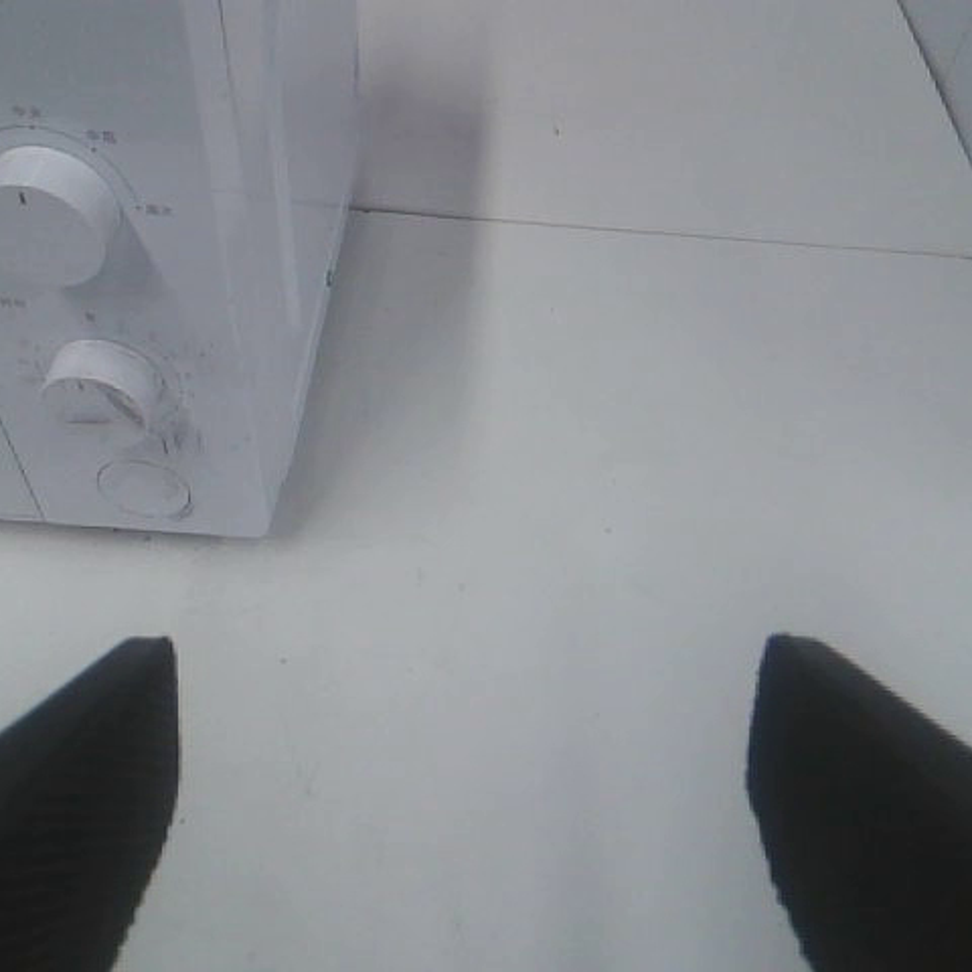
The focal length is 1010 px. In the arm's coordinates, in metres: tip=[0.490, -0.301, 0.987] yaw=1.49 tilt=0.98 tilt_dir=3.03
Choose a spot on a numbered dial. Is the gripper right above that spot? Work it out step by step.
Numbered dial: pixel (102, 385)
Spot straight below the gripper: below the image
Offset right in the image ≈ -0.108 m
Offset up in the image ≈ 0.165 m
Image right, in the arm's axes = (cos(yaw), sin(yaw)) = (cos(1.49), sin(1.49)) = (0.081, 0.997)
Image up, in the arm's axes = (-sin(yaw), cos(yaw)) = (-0.997, 0.081)
Move = offset right × image right + offset up × image up = -0.108 × (0.081, 0.997) + 0.165 × (-0.997, 0.081) = (-0.173, -0.094) m
New position = tip + move = (0.490, -0.301) + (-0.173, -0.094) = (0.317, -0.395) m
Length of the move = √((-0.173)² + (-0.094)²) = 0.197 m
Lined up (within 0.02 m)? 0.197 ≥ 0.02, so no
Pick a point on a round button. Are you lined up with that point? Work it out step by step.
Round button: pixel (45, 213)
Spot straight below the gripper: below the image
Offset right in the image ≈ -0.108 m
Offset up in the image ≈ 0.171 m
Image right, in the arm's axes = (cos(yaw), sin(yaw)) = (cos(1.49), sin(1.49)) = (0.081, 0.997)
Image up, in the arm's axes = (-sin(yaw), cos(yaw)) = (-0.997, 0.081)
Move = offset right × image right + offset up × image up = -0.108 × (0.081, 0.997) + 0.171 × (-0.997, 0.081) = (-0.179, -0.094) m
New position = tip + move = (0.490, -0.301) + (-0.179, -0.094) = (0.311, -0.395) m
Length of the move = √((-0.179)² + (-0.094)²) = 0.202 m
Lined up (within 0.02 m)? 0.202 ≥ 0.02, so no
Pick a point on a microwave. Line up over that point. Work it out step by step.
Microwave: pixel (86, 201)
Spot straight below the gripper: below the image
Offset right in the image ≈ -0.097 m
Offset up in the image ≈ 0.175 m
Image right, in the arm's axes = (cos(yaw), sin(yaw)) = (cos(1.49), sin(1.49)) = (0.081, 0.997)
Image up, in the arm's axes = (-sin(yaw), cos(yaw)) = (-0.997, 0.081)
Move = offset right × image right + offset up × image up = -0.097 × (0.081, 0.997) + 0.175 × (-0.997, 0.081) = (-0.182, -0.083) m
New position = tip + move = (0.490, -0.301) + (-0.182, -0.083) = (0.308, -0.384) m
Length of the move = √((-0.182)² + (-0.083)²) = 0.200 m
Lined up before moving (within 0.02 m)? 0.200 ≥ 0.02, so no
